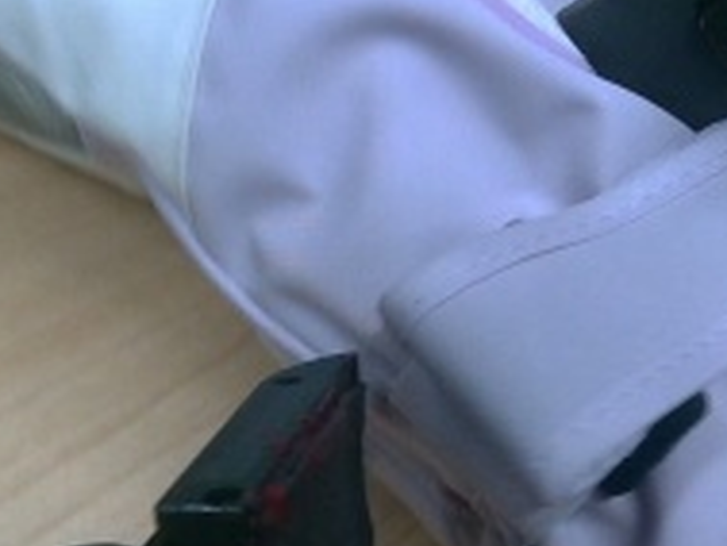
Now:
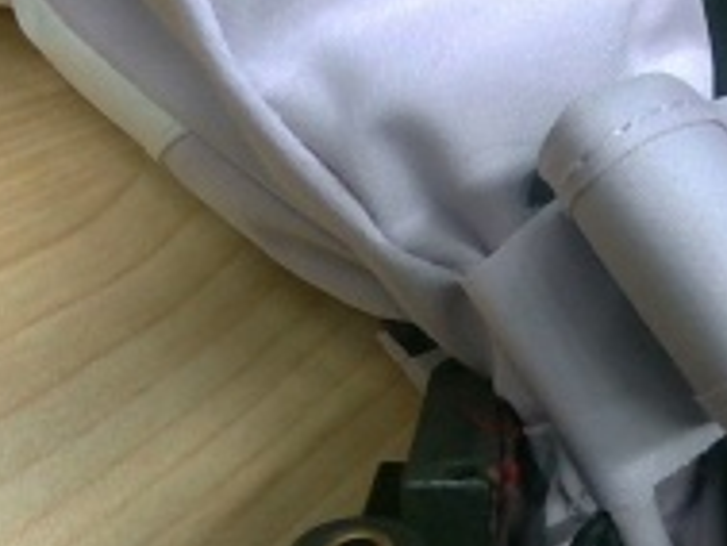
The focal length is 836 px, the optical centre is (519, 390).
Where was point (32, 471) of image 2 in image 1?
out of view
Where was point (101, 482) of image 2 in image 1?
out of view
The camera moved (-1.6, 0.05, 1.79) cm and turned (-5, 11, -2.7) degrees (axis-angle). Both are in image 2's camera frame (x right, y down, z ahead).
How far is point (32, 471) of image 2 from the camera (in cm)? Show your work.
Same point in image 1: out of view, so can't triangulate
Depth ≈ 10.5 cm
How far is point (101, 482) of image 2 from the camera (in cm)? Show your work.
Same point in image 1: out of view, so can't triangulate
Depth ≈ 10.7 cm
